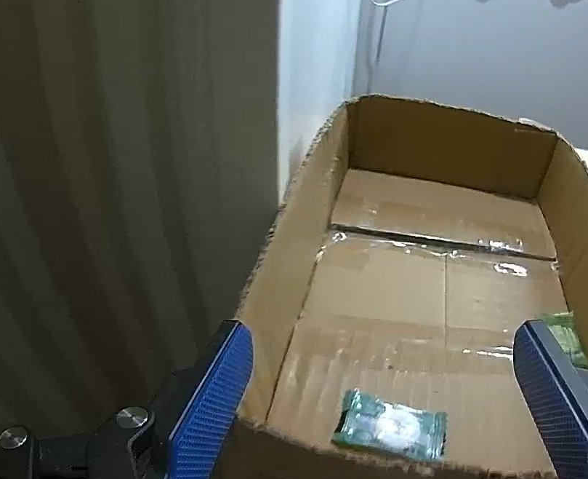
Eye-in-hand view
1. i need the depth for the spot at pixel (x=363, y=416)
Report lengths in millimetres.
roughly 180 millimetres
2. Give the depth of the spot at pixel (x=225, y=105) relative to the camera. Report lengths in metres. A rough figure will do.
roughly 0.17 metres
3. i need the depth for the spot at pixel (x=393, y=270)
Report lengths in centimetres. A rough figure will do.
roughly 26 centimetres
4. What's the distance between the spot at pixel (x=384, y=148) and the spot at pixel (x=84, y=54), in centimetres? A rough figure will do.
roughly 22 centimetres
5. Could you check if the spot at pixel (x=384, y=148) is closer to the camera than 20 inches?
yes
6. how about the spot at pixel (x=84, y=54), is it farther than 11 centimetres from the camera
yes
